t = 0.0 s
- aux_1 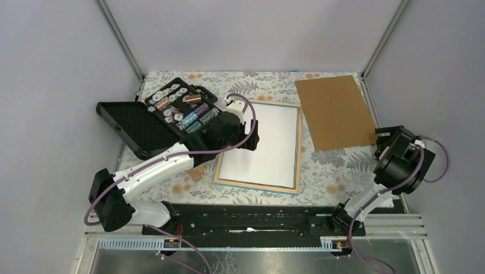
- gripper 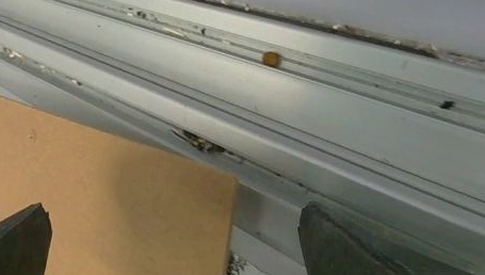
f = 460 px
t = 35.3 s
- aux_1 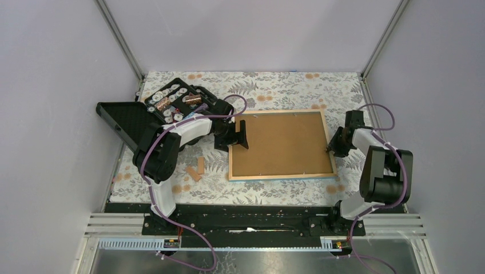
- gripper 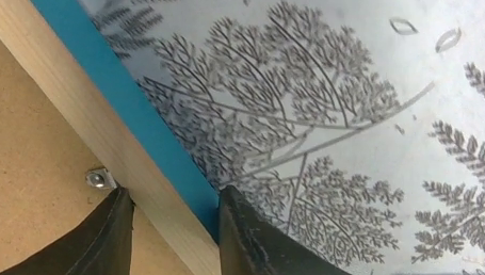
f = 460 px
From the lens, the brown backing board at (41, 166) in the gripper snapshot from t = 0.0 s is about 210 millimeters away.
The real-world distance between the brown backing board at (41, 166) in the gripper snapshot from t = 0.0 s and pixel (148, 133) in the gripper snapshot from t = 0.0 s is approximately 72 millimeters.
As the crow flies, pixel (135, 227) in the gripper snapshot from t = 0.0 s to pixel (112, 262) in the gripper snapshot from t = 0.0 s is 23 millimeters.
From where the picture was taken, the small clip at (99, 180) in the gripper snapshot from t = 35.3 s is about 151 millimeters away.
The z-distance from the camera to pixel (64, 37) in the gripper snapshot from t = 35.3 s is 118 millimeters.
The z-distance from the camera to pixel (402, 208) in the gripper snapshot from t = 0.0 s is 133 millimeters.
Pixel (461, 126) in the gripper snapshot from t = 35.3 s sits 140 millimeters from the camera.
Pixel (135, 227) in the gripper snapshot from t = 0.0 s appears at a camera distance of 179 millimeters.
